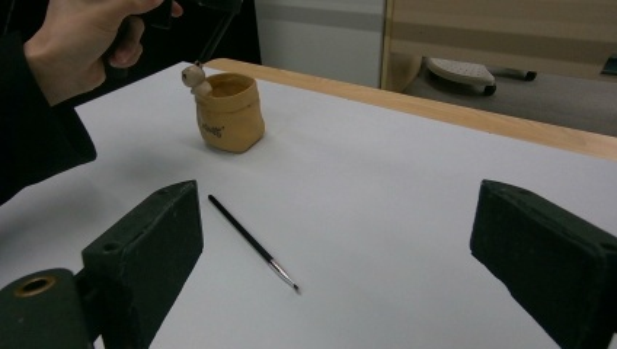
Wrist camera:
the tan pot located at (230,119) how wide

7.5 cm

